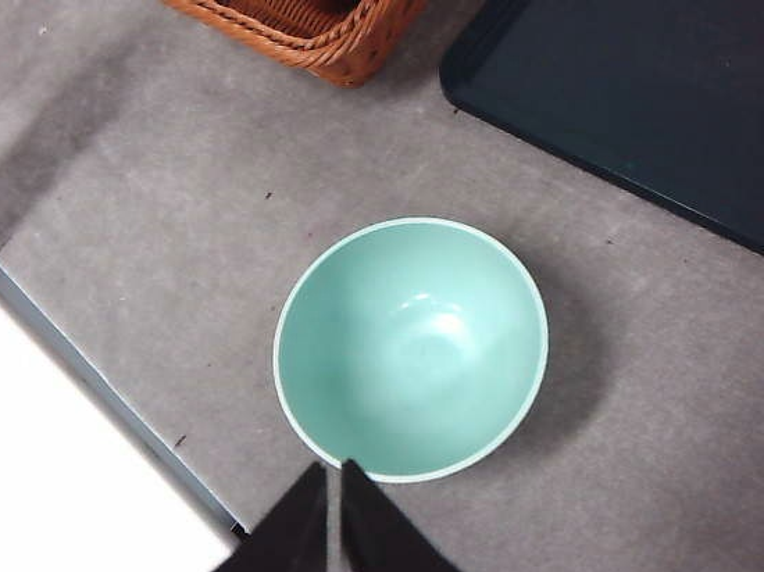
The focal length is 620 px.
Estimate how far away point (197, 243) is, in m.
0.40
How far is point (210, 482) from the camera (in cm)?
34.1
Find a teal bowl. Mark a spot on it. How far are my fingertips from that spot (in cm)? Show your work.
Where the fingertips would meet: at (335, 481), depth ≈ 12.3 cm
Teal bowl: at (410, 346), depth ≈ 32.5 cm
Forward = object depth - fingertip depth = 32.5 - 12.3 = 20.2 cm
Right of the fingertips ≈ 4.1 cm
Down from the fingertips ≈ -2.2 cm
Straight-line distance = √(forward² + right² + down²) = √(20.2² + 4.1² + (-2.2)²) = 20.7 cm
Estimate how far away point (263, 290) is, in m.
0.37
